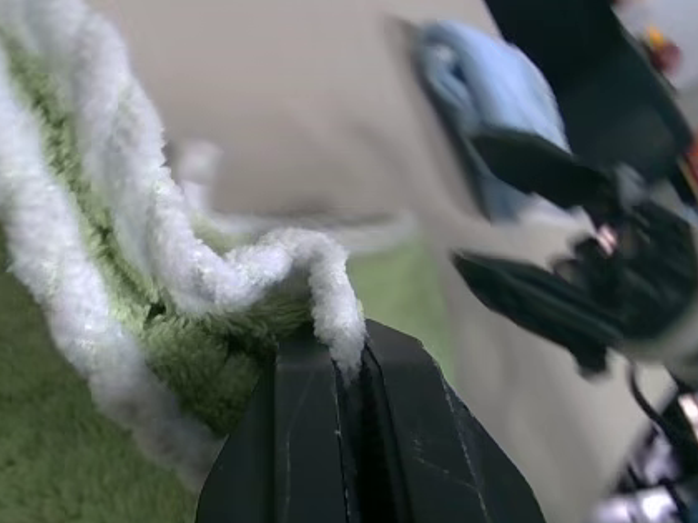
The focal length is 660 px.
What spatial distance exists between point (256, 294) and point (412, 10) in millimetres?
472

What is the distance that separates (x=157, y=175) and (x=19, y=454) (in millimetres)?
49

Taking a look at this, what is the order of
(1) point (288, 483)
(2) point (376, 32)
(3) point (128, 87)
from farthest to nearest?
(2) point (376, 32) > (3) point (128, 87) > (1) point (288, 483)

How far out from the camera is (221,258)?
8.9cm

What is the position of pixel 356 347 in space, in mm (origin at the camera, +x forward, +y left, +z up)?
(82, -1, -11)

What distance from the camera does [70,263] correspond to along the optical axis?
7.9 cm

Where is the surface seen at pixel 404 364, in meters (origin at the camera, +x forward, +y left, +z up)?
(0.078, -0.006, -0.012)

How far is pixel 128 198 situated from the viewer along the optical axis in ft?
0.275

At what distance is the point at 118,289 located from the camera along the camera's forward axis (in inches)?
3.32

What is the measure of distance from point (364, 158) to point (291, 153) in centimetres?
6.3

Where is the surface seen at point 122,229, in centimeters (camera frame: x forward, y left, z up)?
(8.4, 3.0, 0.4)

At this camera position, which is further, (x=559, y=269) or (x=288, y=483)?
(x=559, y=269)

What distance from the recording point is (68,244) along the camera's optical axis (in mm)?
79

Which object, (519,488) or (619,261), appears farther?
(619,261)

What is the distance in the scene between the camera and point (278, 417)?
68 millimetres

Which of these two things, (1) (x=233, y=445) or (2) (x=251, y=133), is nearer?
(1) (x=233, y=445)

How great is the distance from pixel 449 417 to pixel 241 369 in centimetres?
3.1

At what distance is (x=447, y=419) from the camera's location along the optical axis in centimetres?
7.1

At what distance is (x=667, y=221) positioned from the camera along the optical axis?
27.3 centimetres

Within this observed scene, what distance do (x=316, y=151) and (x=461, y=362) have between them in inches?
4.84

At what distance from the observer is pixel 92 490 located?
0.300 feet

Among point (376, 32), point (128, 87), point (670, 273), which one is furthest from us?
point (376, 32)

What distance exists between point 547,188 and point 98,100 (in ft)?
0.870
